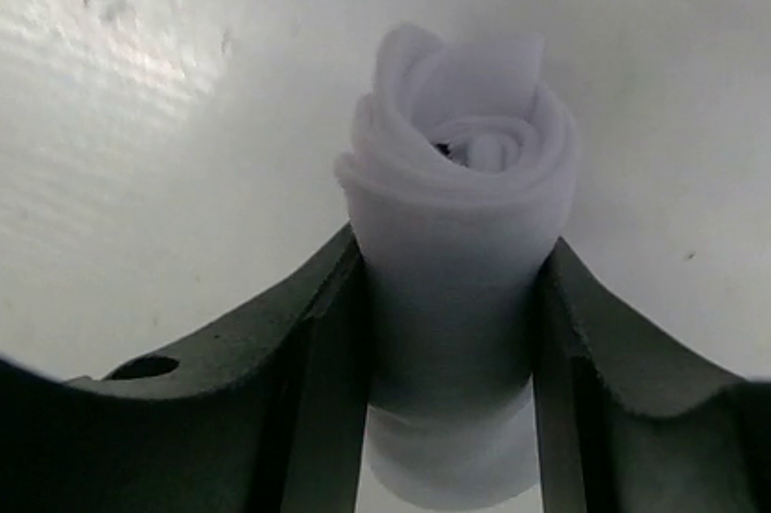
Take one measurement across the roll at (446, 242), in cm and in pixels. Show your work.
Actual span: about 9.2 cm
Edges: (414, 502), (472, 43)
Apparent span = sqrt((472 - 414)^2 + (502 - 43)^2) = 463 px
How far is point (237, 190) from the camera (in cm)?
22.1
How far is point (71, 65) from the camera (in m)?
0.20
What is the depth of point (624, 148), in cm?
23.8
